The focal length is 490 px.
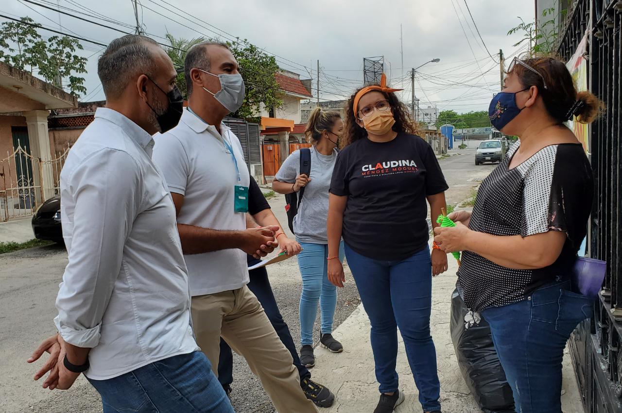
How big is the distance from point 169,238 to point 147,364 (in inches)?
16.1

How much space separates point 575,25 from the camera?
125 inches

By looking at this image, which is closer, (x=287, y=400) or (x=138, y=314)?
(x=138, y=314)

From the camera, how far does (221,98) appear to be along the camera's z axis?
2.53 m

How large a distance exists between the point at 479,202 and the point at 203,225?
126 cm

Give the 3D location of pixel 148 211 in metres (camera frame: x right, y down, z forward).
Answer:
(-0.53, 0.02, 1.58)

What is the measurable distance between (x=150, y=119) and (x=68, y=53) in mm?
27437

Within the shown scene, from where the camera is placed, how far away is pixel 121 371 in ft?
4.99

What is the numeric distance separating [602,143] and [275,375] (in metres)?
1.96

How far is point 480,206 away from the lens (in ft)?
6.74

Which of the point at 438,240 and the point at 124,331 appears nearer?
the point at 124,331

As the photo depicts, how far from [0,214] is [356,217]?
39.0ft

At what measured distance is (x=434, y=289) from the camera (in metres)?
5.29

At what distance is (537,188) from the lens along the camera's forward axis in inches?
69.4

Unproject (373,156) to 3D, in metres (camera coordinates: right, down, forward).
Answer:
(0.38, -0.30, 2.92)

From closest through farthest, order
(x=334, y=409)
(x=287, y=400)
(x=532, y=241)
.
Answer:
(x=532, y=241)
(x=287, y=400)
(x=334, y=409)

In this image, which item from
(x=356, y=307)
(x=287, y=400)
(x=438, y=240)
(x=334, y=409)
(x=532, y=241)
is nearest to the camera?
(x=532, y=241)

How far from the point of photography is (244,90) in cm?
269

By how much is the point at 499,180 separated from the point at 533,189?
0.20 meters

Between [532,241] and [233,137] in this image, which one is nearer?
[532,241]

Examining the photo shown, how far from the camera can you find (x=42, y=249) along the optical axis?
9.84 meters

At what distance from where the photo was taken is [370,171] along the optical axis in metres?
2.88

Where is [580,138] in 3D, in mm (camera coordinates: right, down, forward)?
(1737, -438, 3127)
